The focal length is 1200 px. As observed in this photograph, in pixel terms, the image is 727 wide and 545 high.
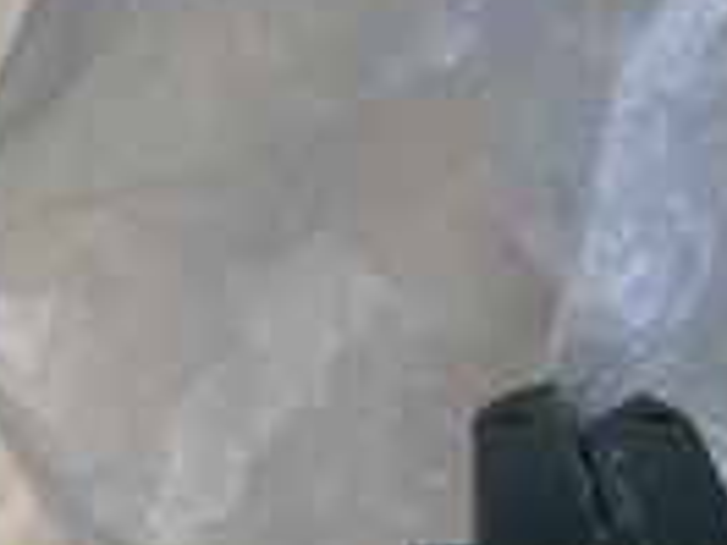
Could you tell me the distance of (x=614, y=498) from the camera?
0.290ft

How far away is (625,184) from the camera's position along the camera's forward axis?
12.0 cm

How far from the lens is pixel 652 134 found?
122mm

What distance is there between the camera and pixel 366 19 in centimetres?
17.0

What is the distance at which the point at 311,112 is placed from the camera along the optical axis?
6.71 inches
